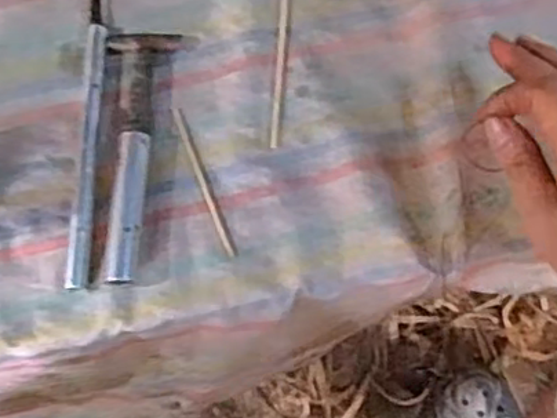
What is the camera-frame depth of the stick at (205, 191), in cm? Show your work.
Opposite edges: (175, 108), (232, 257)
Real span parallel to the image plane ≈ 9.6 cm
Span in the image = sqrt((232 - 175)^2 + (257 - 108)^2) = 160 px
Focal length ≈ 800 px
Distance from the camera = focal length * real span / span in the image = 800 * 9.6 / 160 = 48.0 cm
